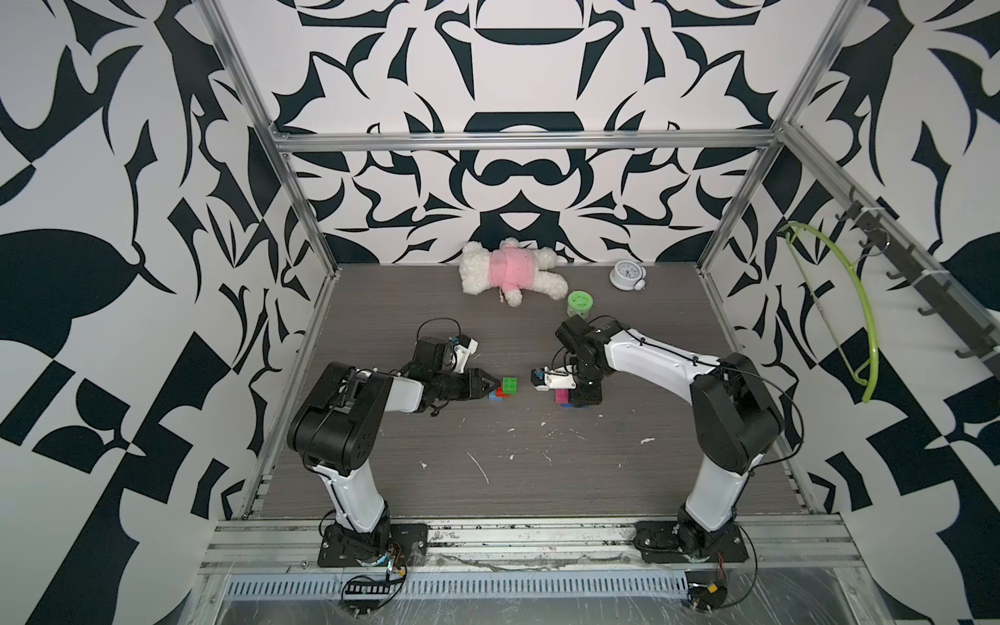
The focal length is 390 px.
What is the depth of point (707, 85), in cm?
87.0
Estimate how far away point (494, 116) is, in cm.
93.1
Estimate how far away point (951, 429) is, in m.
0.592
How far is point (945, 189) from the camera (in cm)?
60.5
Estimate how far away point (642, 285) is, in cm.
115.2
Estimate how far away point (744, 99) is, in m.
0.890
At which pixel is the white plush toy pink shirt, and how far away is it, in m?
(510, 270), 1.098 m
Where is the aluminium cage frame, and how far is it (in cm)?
(808, 568), 73.5 cm
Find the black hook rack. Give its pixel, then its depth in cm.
(916, 277), 60.9 cm
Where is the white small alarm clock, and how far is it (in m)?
(628, 275), 1.160 m
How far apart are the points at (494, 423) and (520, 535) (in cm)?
23.5
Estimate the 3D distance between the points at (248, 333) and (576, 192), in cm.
88.4
